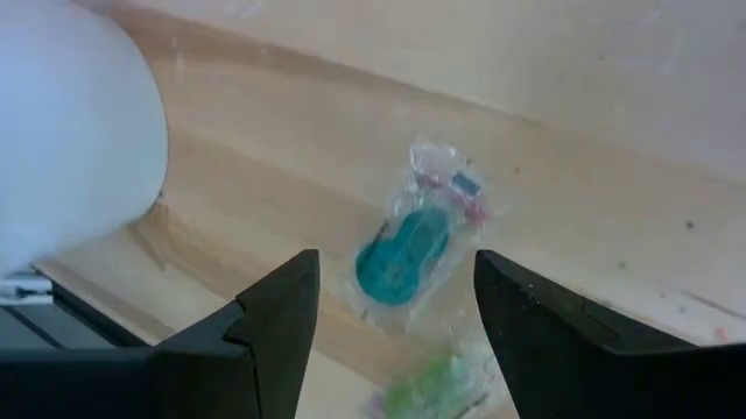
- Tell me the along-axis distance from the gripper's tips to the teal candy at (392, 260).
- 28 mm
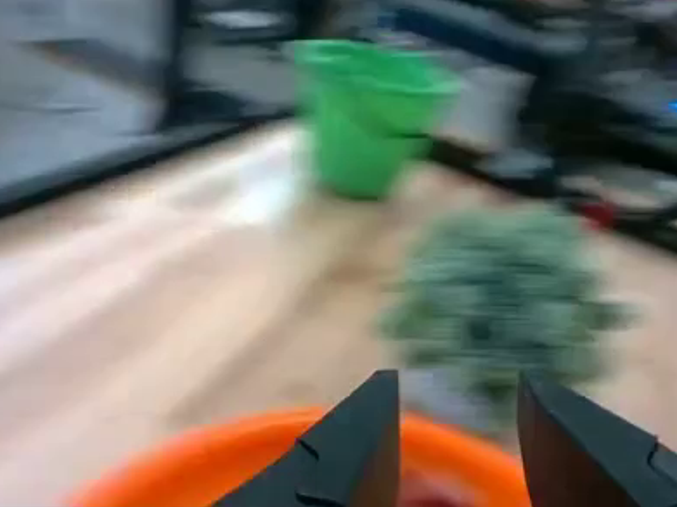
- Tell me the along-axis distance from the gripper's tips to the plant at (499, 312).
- 178 mm
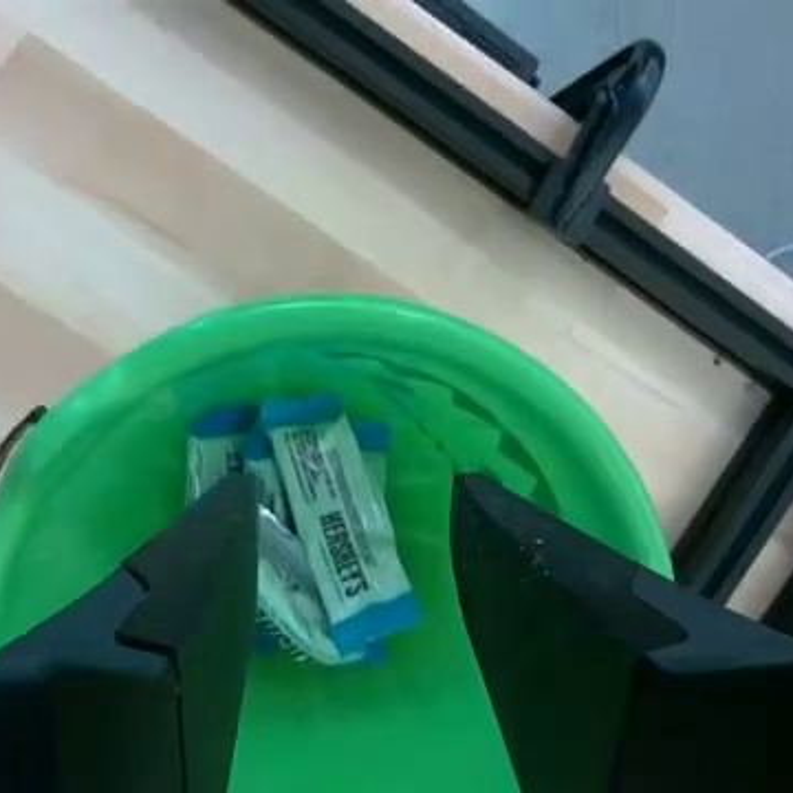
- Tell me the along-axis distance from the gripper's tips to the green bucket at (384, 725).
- 89 mm
